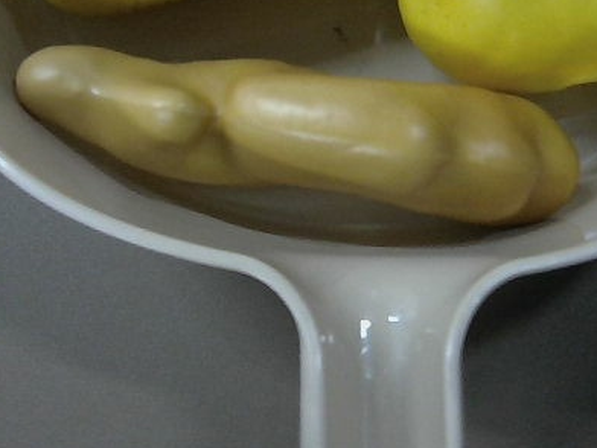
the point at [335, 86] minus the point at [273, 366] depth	-0.038 meters
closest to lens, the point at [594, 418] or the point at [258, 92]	The point at [258, 92]
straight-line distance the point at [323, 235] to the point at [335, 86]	0.044 meters
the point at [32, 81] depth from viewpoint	0.169 meters
